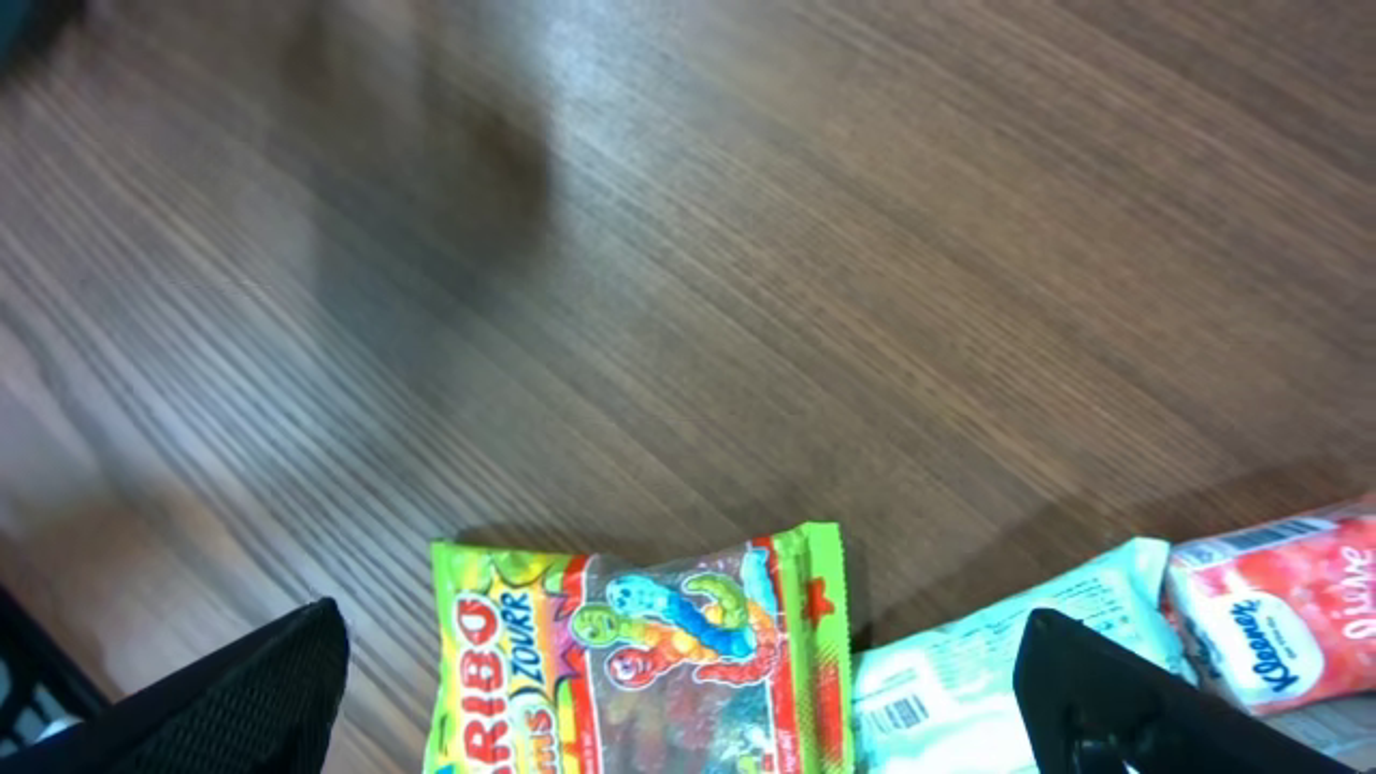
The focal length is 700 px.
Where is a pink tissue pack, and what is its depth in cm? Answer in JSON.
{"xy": [1288, 626], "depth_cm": 21.2}
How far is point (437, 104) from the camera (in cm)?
31.8
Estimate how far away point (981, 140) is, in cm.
26.7
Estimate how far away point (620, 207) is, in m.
0.297
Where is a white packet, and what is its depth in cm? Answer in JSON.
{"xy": [968, 671], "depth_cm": 23.9}
